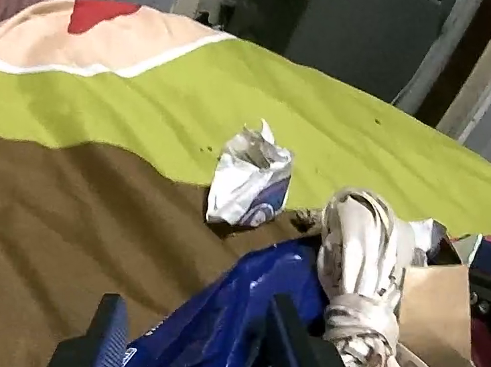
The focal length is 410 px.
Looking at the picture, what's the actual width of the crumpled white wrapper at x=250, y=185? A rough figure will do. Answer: Maybe 0.03 meters.
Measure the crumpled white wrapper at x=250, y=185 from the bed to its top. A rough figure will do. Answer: It stands 0.02 meters high.
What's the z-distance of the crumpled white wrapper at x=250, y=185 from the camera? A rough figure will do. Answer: Roughly 0.16 meters.
